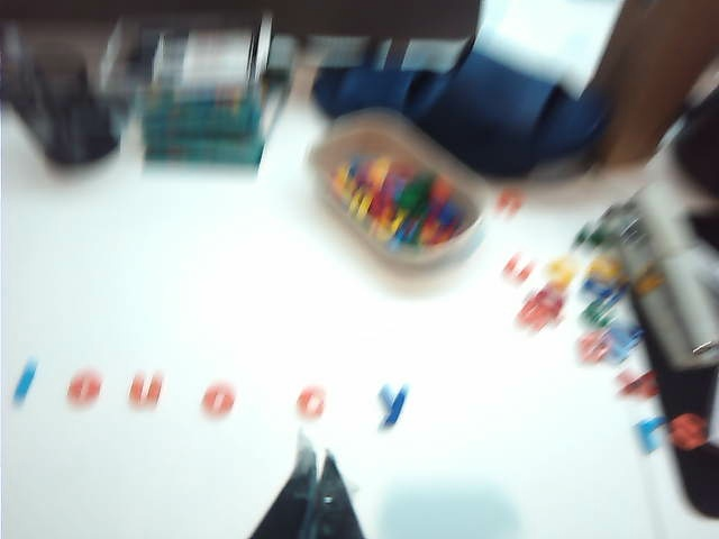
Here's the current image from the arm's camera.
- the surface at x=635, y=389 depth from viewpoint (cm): 41
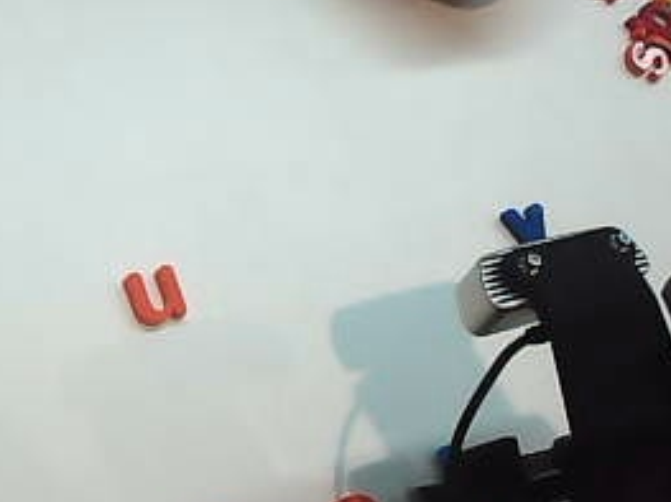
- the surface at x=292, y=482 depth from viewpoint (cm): 48
